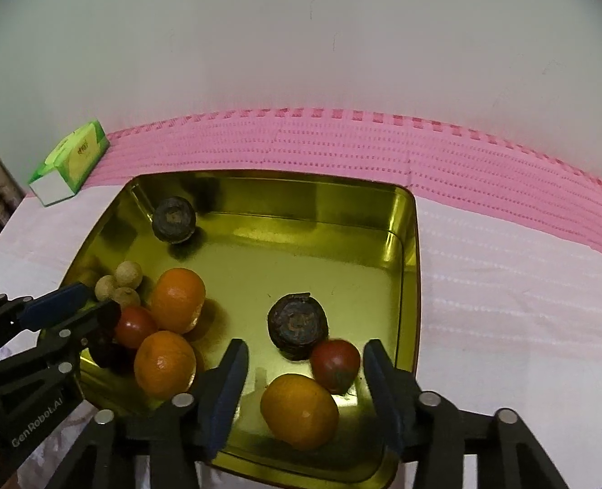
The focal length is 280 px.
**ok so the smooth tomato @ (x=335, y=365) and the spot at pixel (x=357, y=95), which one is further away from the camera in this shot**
Of the pair the smooth tomato @ (x=335, y=365) and the spot at pixel (x=357, y=95), the one farther out is the spot at pixel (x=357, y=95).

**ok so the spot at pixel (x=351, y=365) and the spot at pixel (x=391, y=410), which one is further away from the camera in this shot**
Of the pair the spot at pixel (x=351, y=365) and the spot at pixel (x=391, y=410), the one farther out is the spot at pixel (x=351, y=365).

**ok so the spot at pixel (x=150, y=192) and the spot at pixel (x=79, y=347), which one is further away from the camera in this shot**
Of the pair the spot at pixel (x=150, y=192) and the spot at pixel (x=79, y=347), the one farther out is the spot at pixel (x=150, y=192).

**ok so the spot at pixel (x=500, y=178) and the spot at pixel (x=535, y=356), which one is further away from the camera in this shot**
Of the pair the spot at pixel (x=500, y=178) and the spot at pixel (x=535, y=356), the one farther out is the spot at pixel (x=500, y=178).

